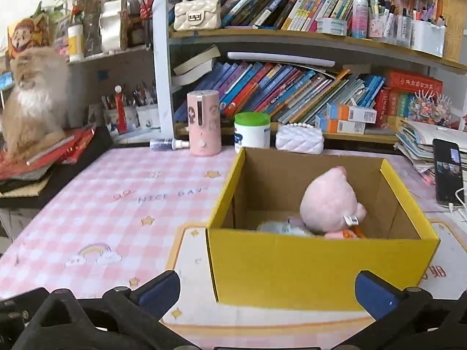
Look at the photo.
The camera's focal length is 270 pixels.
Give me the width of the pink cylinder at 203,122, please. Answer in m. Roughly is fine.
about 0.08 m
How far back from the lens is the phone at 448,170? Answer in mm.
about 526 mm
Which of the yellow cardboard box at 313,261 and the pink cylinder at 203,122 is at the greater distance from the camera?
the pink cylinder
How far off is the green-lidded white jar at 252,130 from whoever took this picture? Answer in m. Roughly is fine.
about 0.65 m
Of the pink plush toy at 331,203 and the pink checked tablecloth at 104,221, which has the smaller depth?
the pink plush toy
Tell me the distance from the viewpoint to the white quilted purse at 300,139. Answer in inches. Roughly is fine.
about 27 in
